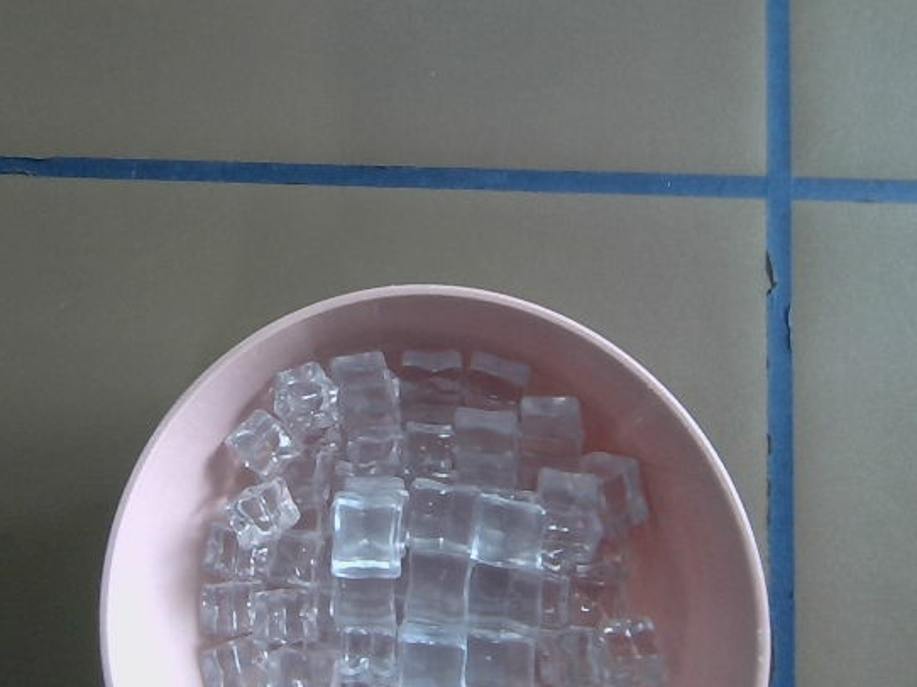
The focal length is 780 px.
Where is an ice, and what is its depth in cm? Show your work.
Location: (234, 665)
Edge pixels: (203, 679), (266, 658)
Apparent size = √((266 - 203)² + (679 - 658)²) = 66 px
Real size ≈ 2.4 cm
Distance from the camera = focal length · real size / apparent size = 780 · 2.4 / 66 = 28.4 cm
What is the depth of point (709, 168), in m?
0.34
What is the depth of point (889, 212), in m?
0.34
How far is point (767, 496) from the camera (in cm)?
32.8
